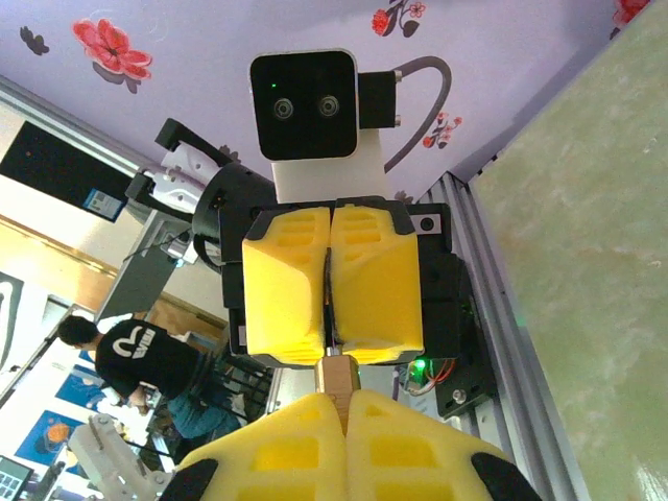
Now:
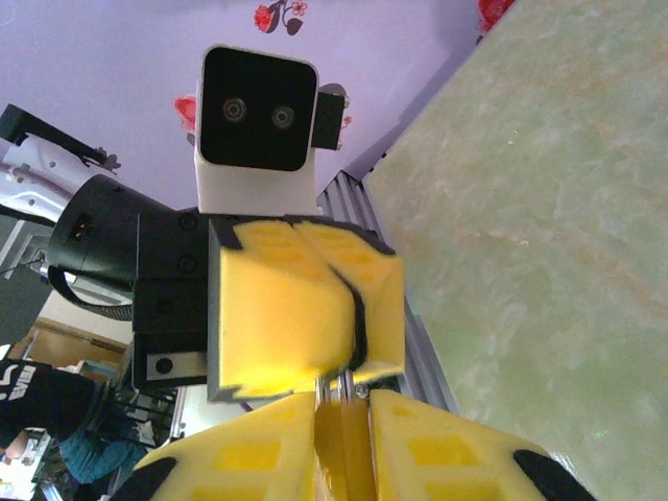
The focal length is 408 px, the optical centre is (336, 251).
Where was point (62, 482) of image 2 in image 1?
[167, 435]
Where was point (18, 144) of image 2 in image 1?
[173, 150]
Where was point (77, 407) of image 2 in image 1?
[184, 372]
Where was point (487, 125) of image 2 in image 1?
[618, 131]
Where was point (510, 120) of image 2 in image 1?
[648, 126]
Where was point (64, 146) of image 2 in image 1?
[205, 152]
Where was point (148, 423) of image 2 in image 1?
[241, 395]
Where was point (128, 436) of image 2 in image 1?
[223, 405]
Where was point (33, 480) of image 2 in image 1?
[147, 429]
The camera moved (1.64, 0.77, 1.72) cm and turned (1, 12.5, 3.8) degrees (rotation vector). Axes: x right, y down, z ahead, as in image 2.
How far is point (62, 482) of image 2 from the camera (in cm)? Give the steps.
Same point in image 1: (167, 435)
Lens distortion: small
With the camera's turn undone = (167, 435) rotated by (-1, -12.5, -3.8) degrees = (64, 483)
Shift in x = 64 - 62 = 2 px, too small to triangulate
Depth: about 248.8 cm
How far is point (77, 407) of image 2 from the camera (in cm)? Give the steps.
Same point in image 1: (184, 372)
Lens distortion: small
With the camera's turn undone = (184, 372) rotated by (-1, -12.5, -3.8) degrees = (81, 408)
Shift in x = 81 - 77 = 4 px, too small to triangulate
Depth: about 229.7 cm
